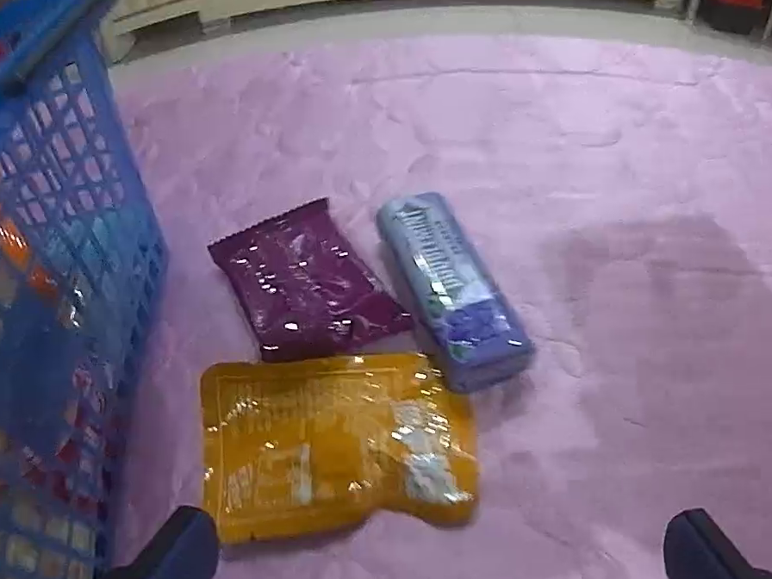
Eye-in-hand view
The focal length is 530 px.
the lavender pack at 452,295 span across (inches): 1.1
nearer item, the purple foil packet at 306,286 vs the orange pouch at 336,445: orange pouch
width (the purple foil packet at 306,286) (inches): 1.9
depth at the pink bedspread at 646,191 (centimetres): 22.4
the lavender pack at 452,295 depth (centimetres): 16.7
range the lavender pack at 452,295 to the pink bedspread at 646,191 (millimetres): 123
